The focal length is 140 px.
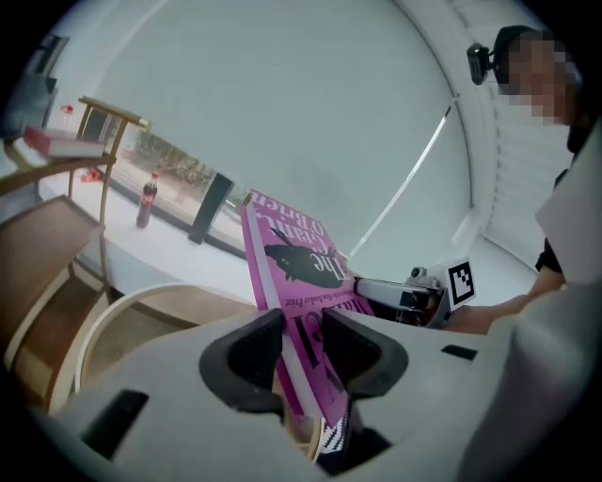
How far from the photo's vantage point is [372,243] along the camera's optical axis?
3.024 feet

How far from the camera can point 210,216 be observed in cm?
58.8

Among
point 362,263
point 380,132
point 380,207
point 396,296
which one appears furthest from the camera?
point 362,263

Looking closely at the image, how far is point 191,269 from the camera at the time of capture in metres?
0.487

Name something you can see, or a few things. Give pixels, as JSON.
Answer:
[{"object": "book", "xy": [291, 264]}]

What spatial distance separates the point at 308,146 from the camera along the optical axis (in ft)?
1.781

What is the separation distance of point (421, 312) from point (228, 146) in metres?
0.716

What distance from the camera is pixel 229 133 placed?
1.414 feet

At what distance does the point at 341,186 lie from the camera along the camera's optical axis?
2.208 feet

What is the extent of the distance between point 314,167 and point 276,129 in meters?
0.227

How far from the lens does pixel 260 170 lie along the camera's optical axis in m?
0.534

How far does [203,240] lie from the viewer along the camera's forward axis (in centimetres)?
63.7

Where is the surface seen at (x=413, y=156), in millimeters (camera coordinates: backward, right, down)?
(-713, 734, -546)

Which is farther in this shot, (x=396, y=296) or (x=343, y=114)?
(x=343, y=114)

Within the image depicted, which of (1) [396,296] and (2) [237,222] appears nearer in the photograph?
(1) [396,296]

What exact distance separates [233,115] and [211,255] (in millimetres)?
626

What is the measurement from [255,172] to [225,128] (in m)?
0.213

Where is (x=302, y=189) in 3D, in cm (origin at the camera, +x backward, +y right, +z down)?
(-62.3, 0.3, -22.7)
